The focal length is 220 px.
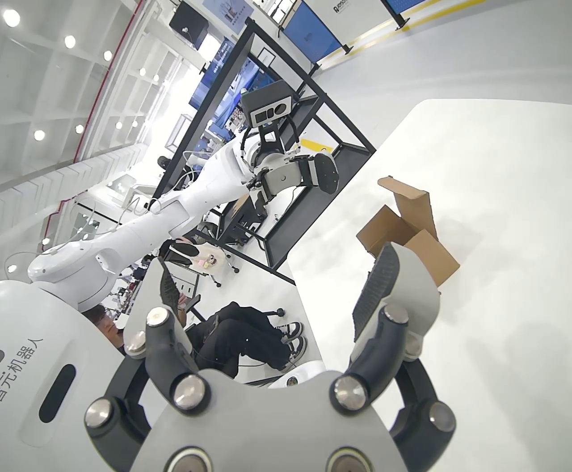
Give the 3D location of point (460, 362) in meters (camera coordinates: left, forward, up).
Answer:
(-0.236, 0.265, -0.168)

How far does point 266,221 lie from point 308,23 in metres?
3.864

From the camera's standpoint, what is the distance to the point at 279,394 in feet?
0.196

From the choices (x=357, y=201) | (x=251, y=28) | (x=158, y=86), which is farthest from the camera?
(x=158, y=86)

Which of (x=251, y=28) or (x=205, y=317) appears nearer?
(x=251, y=28)

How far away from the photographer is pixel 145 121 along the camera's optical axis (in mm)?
5108

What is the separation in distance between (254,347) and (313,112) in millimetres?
1060

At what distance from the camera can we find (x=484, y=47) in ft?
4.458

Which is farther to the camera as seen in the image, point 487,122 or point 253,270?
point 253,270

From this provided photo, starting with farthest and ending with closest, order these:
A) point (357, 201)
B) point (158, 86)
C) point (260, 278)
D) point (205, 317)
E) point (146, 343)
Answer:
1. point (158, 86)
2. point (205, 317)
3. point (260, 278)
4. point (357, 201)
5. point (146, 343)

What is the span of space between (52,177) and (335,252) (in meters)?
5.096

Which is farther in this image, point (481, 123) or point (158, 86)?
point (158, 86)

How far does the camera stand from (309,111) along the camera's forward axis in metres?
0.861

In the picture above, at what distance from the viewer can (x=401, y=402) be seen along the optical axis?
29.3 centimetres

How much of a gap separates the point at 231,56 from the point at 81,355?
91.9 centimetres

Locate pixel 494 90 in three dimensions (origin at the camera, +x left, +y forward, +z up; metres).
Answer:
(-1.315, 1.171, 0.883)

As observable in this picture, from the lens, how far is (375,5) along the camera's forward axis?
2571 millimetres

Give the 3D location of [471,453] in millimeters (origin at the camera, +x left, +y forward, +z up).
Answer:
(-217, 211, -245)

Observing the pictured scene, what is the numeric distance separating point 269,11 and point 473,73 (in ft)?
13.755

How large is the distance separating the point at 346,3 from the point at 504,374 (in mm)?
4401

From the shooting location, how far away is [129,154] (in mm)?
5073

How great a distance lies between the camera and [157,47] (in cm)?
444.9

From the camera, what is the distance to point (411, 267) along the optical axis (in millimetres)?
81
